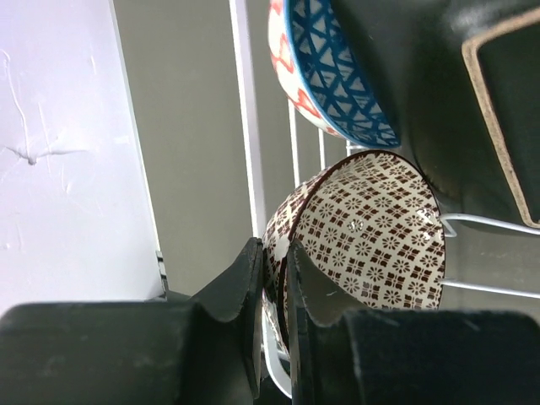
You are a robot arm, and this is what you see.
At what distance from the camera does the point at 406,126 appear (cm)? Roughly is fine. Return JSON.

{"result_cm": 24}

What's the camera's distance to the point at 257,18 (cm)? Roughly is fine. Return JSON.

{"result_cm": 30}

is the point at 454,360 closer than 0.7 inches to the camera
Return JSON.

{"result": false}

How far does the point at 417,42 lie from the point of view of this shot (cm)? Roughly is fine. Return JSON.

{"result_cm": 22}

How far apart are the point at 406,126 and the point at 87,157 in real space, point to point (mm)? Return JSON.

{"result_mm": 460}

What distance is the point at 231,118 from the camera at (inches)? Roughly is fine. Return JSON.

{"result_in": 14}

